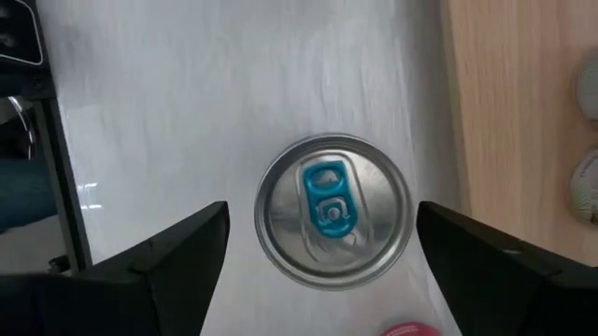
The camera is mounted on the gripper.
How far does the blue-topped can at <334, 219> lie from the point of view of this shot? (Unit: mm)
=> Looks like 99 mm.
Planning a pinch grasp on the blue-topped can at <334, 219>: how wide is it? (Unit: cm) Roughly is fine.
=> I'd put it at 5 cm.
